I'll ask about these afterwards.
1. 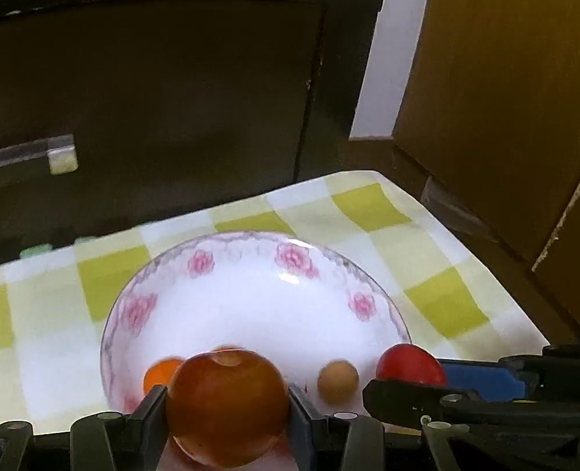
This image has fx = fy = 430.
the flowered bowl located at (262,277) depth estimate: 29.6 cm
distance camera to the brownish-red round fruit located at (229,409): 11.6 cm
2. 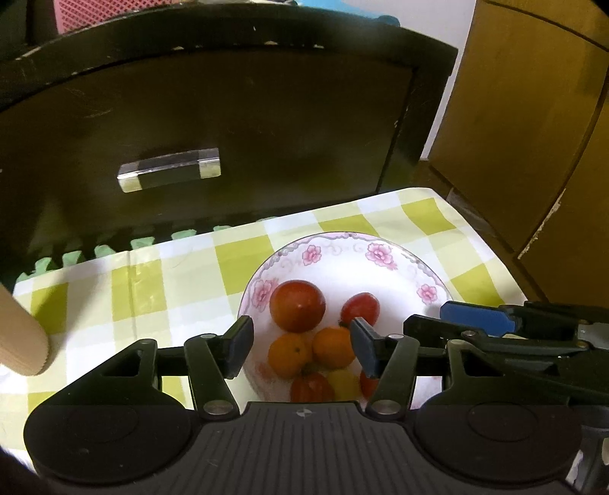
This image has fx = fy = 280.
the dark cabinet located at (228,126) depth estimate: 21.3 cm
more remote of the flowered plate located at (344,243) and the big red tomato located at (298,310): the flowered plate
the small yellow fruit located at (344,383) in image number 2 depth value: 18.2 cm
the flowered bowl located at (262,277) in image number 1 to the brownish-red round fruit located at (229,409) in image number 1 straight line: 18.1 cm
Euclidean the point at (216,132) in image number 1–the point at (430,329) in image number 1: 21.5 cm
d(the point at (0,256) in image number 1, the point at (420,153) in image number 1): 82.4 cm
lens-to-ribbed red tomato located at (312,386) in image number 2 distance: 17.1 cm
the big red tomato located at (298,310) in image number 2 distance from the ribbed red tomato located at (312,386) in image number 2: 5.4 cm
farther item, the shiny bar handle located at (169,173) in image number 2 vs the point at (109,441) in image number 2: the shiny bar handle located at (169,173) in image number 2
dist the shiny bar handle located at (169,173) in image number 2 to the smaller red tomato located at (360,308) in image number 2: 19.0 cm
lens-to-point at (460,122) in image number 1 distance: 78.1 cm
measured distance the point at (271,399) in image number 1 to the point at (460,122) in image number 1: 79.1 cm
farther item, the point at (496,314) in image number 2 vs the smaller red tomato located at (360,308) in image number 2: the smaller red tomato located at (360,308) in image number 2
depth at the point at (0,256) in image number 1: 28.0 cm
